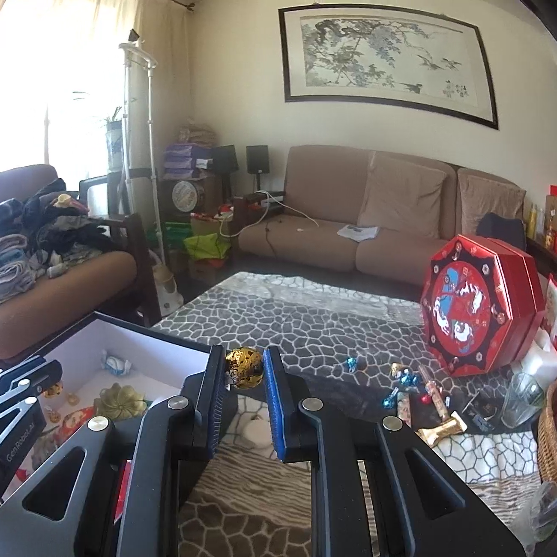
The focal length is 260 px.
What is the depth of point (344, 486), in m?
0.043
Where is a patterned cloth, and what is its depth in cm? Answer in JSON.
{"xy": [292, 317], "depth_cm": 61.5}
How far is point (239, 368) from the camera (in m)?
0.117
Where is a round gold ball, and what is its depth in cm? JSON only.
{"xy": [244, 367], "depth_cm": 11.7}
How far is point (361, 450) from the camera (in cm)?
6.1
